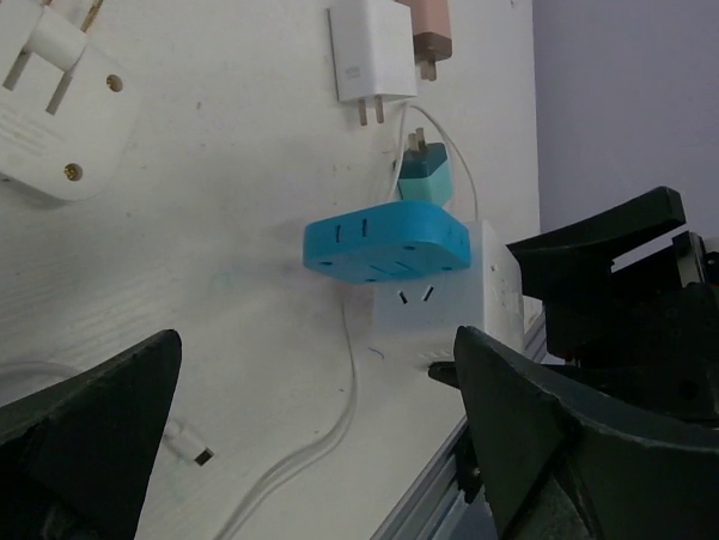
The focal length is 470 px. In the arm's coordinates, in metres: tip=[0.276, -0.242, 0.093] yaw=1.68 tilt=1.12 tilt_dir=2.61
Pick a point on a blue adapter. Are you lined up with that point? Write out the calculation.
Blue adapter: pixel (401, 240)
Where the gripper would land if lowered vertically: (168, 307)
Gap right in the picture ≈ 0.039 m
Gap up in the picture ≈ 0.030 m
Picture right, in the arm's axes = (cos(yaw), sin(yaw)) = (cos(1.68), sin(1.68)) = (-0.109, 0.994)
Picture up, in the arm's axes = (-sin(yaw), cos(yaw)) = (-0.994, -0.109)
Move = gap right × picture right + gap up × picture up = 0.039 × (-0.109, 0.994) + 0.030 × (-0.994, -0.109) = (-0.034, 0.035) m
Goal = tip + move = (0.276, -0.242) + (-0.034, 0.035) = (0.242, -0.207) m
Length of the move = √((-0.034)² + 0.035²) = 0.049 m
Lined up (within 0.02 m)? 0.049 ≥ 0.02, so no
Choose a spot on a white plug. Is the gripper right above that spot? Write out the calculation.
White plug: pixel (420, 313)
Where the gripper would land if lowered vertically: (168, 307)
Gap right in the picture ≈ 0.083 m
Gap up in the picture ≈ -0.004 m
Picture right, in the arm's axes = (cos(yaw), sin(yaw)) = (cos(1.68), sin(1.68)) = (-0.109, 0.994)
Picture up, in the arm's axes = (-sin(yaw), cos(yaw)) = (-0.994, -0.109)
Move = gap right × picture right + gap up × picture up = 0.083 × (-0.109, 0.994) + (-0.004) × (-0.994, -0.109) = (-0.005, 0.083) m
Goal = tip + move = (0.276, -0.242) + (-0.005, 0.083) = (0.271, -0.159) m
Length of the move = √((-0.005)² + 0.083²) = 0.083 m
Lined up (within 0.02 m)? 0.083 ≥ 0.02, so no
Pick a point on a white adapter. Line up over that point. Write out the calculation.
White adapter: pixel (44, 105)
Where the gripper would land if lowered vertically: (168, 307)
Gap right in the picture ≈ -0.053 m
Gap up in the picture ≈ 0.071 m
Picture right, in the arm's axes = (cos(yaw), sin(yaw)) = (cos(1.68), sin(1.68)) = (-0.109, 0.994)
Picture up, in the arm's axes = (-sin(yaw), cos(yaw)) = (-0.994, -0.109)
Move = gap right × picture right + gap up × picture up = -0.053 × (-0.109, 0.994) + 0.071 × (-0.994, -0.109) = (-0.065, -0.060) m
Goal = tip + move = (0.276, -0.242) + (-0.065, -0.060) = (0.211, -0.302) m
Length of the move = √((-0.065)² + (-0.060)²) = 0.088 m
Lined up before the move (within 0.02 m)? 0.088 ≥ 0.02, so no
